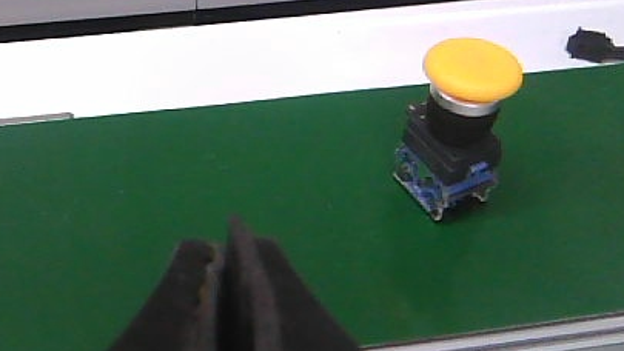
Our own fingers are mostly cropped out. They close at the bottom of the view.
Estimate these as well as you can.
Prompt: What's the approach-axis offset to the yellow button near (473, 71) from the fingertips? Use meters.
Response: ~0.195 m.

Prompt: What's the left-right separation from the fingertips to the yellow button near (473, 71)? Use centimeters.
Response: Right 10.4 cm.

